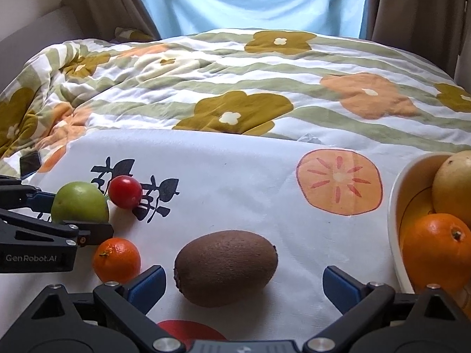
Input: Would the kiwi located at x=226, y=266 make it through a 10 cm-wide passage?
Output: yes
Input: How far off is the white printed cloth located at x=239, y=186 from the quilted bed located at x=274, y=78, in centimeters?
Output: about 61.0 cm
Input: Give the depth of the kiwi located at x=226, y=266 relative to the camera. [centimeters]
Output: about 14.8 cm
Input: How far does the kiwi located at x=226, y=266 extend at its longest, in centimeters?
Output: about 6.6 cm
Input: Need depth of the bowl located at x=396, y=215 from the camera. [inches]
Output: about 6.3 in
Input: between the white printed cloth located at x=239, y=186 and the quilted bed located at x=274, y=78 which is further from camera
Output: the quilted bed
